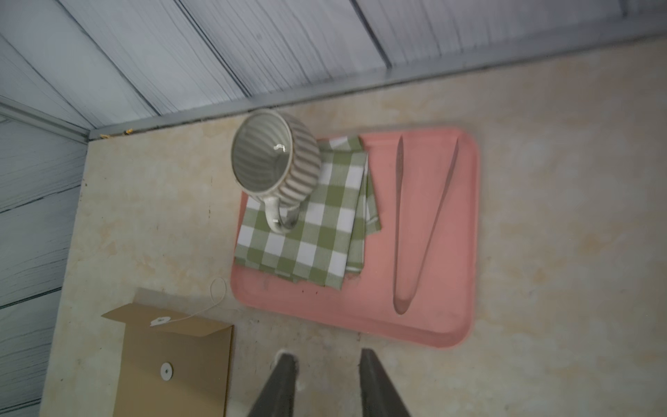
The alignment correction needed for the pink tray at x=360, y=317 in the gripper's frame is 1.4 inches right and 5.1 inches down.
